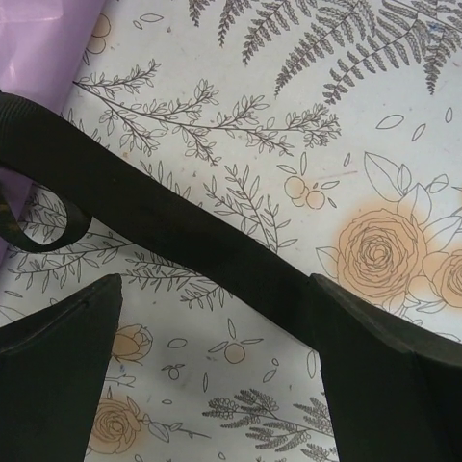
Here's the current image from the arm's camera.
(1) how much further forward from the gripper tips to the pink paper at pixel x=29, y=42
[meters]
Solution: ~0.043 m
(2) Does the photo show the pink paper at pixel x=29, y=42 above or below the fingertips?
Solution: Above
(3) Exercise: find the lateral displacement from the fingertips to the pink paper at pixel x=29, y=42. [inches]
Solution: Left by 2.3 in
